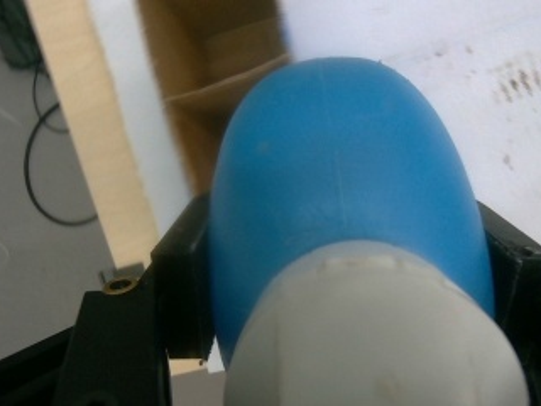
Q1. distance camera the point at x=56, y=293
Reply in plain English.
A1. 1.30 meters, roughly.

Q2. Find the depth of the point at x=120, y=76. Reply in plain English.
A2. The camera is 0.46 meters from the point at x=120, y=76.

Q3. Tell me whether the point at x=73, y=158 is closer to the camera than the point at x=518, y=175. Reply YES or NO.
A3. NO

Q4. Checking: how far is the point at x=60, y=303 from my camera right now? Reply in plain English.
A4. I'd estimate 1.30 meters.

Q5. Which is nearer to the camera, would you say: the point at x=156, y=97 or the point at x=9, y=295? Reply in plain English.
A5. The point at x=156, y=97, by the look of it.

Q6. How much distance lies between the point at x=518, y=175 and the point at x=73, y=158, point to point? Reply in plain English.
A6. Close to 1.25 meters.

